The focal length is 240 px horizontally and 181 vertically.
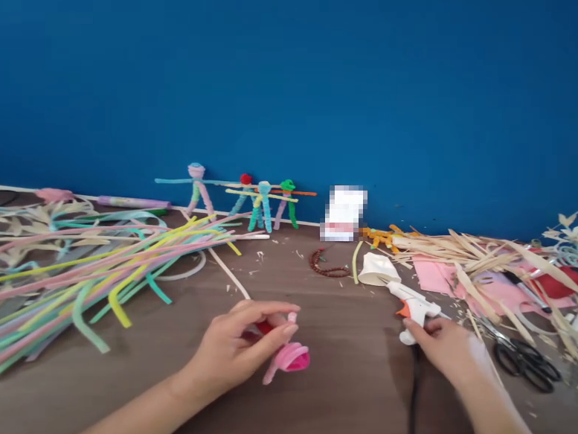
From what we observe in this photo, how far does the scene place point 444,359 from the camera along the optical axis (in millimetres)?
249

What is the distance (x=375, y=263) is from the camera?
1.383 ft

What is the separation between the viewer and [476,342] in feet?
0.835

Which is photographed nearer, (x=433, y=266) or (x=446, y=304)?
(x=446, y=304)

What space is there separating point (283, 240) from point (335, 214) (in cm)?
13.1

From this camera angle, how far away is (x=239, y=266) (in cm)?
43.0

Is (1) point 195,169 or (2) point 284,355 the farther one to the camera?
(1) point 195,169

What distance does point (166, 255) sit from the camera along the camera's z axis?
400mm

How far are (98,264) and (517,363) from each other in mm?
636

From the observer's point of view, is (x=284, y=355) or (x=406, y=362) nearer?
(x=284, y=355)

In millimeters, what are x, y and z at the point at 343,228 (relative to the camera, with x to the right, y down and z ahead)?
(119, 34, 514)

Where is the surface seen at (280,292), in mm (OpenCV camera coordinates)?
(-12, 160, 388)

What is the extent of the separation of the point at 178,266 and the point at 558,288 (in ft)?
2.520

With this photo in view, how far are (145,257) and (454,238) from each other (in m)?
0.613

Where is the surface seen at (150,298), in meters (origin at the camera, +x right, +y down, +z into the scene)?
(-0.184, 0.149, 0.371)

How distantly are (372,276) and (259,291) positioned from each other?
0.638 ft

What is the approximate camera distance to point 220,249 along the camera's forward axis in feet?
1.524

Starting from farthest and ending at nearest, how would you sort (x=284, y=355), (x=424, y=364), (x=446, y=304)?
(x=446, y=304), (x=424, y=364), (x=284, y=355)

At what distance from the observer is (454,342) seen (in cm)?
25.9

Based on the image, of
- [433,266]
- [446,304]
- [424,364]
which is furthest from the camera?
[433,266]

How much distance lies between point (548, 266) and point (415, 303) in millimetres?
361

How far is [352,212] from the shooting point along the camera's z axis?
51.5 cm

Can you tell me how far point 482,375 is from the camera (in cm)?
22.3
